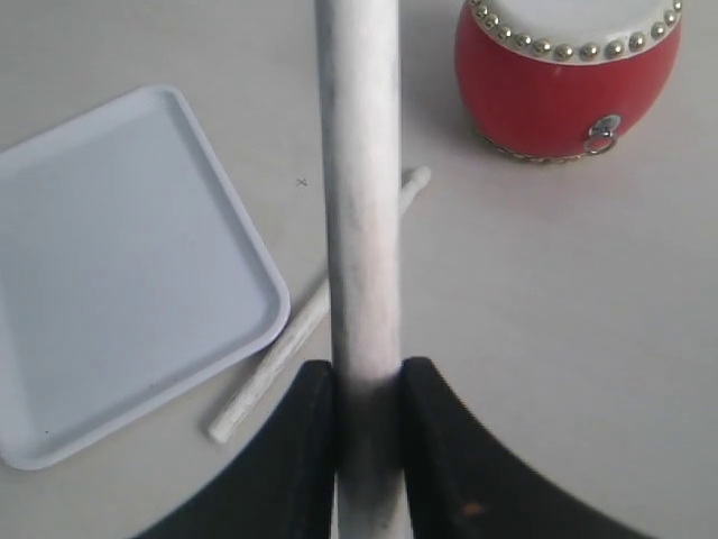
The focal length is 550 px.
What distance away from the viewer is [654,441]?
297mm

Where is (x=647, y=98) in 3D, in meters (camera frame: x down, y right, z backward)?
(-0.091, 0.177, -0.340)

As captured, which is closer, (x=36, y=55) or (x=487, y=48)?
(x=487, y=48)

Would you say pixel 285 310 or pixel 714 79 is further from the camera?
pixel 714 79

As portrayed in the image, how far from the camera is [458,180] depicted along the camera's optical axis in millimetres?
396

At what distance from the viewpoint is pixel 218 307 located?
36.8 cm

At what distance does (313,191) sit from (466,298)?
137mm

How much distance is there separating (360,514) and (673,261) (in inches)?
12.19

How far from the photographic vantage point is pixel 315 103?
0.448 metres

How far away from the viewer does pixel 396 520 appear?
0.110 metres

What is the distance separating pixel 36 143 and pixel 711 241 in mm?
502

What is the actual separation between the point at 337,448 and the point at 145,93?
1.425 feet

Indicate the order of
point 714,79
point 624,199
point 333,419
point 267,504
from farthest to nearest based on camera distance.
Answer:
point 714,79 → point 624,199 → point 333,419 → point 267,504

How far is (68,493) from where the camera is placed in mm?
322

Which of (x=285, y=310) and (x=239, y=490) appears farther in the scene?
(x=285, y=310)

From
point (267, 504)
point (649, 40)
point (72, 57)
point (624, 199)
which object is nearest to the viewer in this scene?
point (267, 504)

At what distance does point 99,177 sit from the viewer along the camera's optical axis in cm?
43.5

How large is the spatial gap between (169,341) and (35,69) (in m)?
0.319

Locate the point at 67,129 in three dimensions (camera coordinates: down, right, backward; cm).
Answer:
(-9.7, -23.8, -46.0)

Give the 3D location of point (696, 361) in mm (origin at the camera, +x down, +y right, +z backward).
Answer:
(64, 191, -315)

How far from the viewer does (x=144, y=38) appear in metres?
0.512

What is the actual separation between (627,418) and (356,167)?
27.8cm

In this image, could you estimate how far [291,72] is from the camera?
47.0 centimetres
